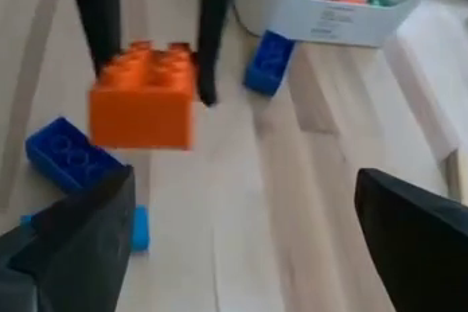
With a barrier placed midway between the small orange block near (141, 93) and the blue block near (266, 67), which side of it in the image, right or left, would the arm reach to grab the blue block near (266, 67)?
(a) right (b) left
a
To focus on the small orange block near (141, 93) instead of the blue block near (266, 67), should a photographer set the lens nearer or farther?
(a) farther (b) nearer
b
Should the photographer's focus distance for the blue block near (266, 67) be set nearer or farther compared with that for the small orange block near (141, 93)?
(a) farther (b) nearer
a
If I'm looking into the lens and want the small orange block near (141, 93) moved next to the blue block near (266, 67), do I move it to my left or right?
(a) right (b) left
b
